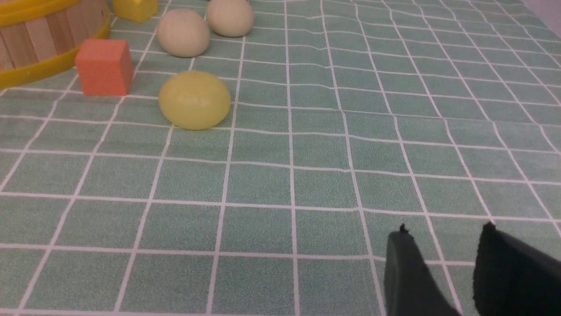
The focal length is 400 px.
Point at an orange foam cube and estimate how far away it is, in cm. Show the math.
Location: (104, 60)
Edges: (103, 95), (104, 39)
Apparent size = sqrt((104 - 103)**2 + (95 - 39)**2) = 56 px
True size ~ 4.8 cm
Distance from the camera = focal length * true size / apparent size = 400 * 4.8 / 56 = 34.3 cm
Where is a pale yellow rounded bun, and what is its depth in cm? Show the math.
Location: (182, 32)
Edges: (156, 32), (209, 32)
Apparent size = 209 - 156 = 53 px
True size ~ 5.2 cm
Distance from the camera = focal length * true size / apparent size = 400 * 5.2 / 53 = 39.2 cm
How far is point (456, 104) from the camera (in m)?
0.384
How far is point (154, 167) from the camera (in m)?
0.290
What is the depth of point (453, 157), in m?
0.326
